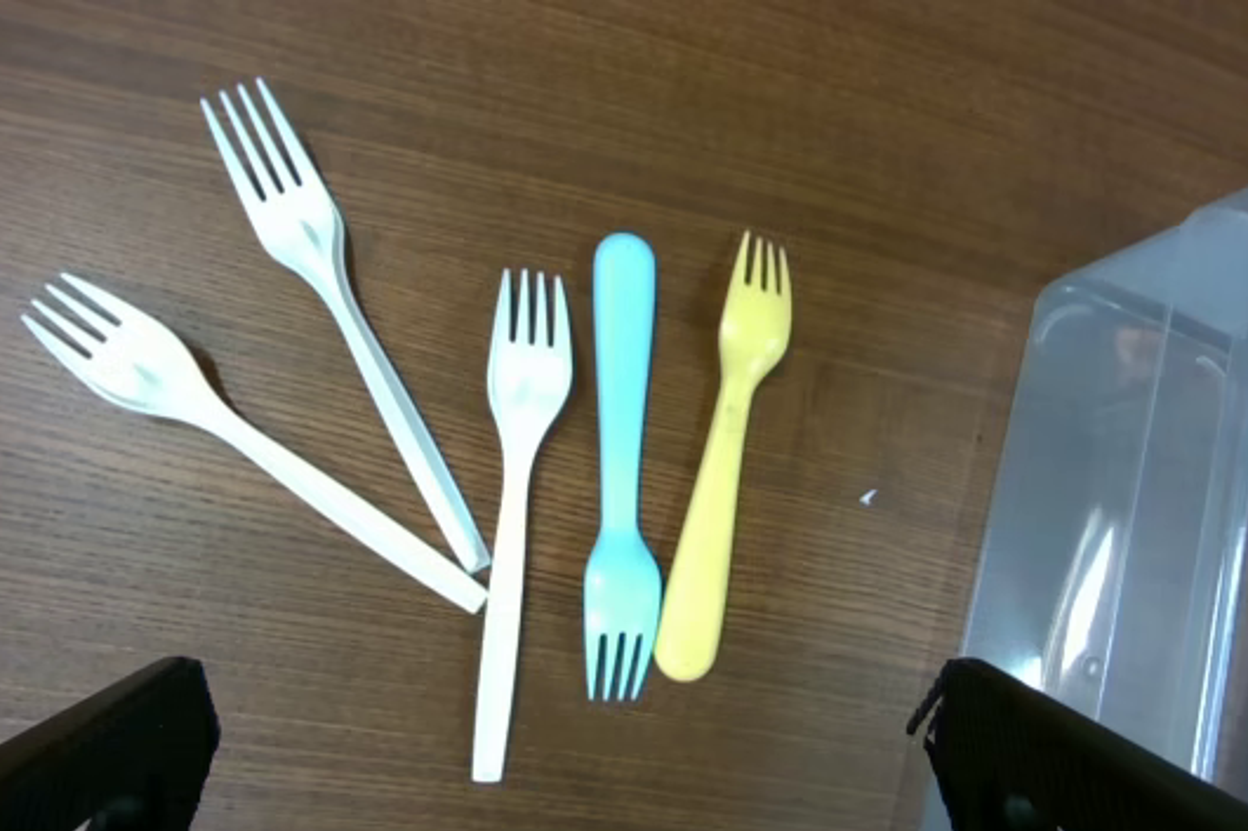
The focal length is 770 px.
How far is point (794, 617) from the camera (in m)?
0.266
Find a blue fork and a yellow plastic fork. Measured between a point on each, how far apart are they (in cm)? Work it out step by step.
Blue fork: pixel (620, 584), depth: about 24.7 cm
Yellow plastic fork: pixel (757, 307), depth: about 26.8 cm
Offset across the image: about 10.5 cm
Depth offset = 26.8 - 24.7 = 2.1 cm
Distance = sqrt(offset across the image^2 + depth offset^2) = sqrt(10.5^2 + 2.1^2) = 10.7 cm
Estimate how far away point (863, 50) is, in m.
0.306
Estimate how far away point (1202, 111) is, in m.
0.333
